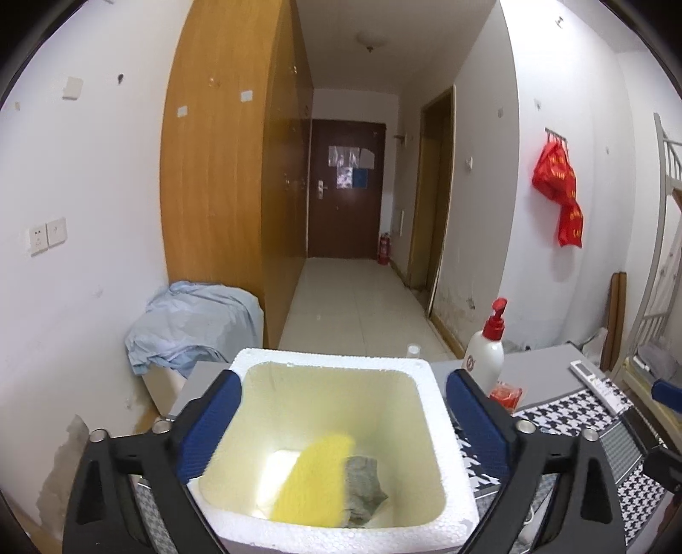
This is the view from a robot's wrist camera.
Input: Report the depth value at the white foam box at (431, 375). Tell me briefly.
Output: About 215mm.
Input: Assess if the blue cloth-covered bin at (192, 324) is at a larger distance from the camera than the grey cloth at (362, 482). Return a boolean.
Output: True
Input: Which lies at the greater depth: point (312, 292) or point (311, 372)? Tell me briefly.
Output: Point (312, 292) is the more distant one.
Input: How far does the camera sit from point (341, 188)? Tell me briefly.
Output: Close to 3464mm.
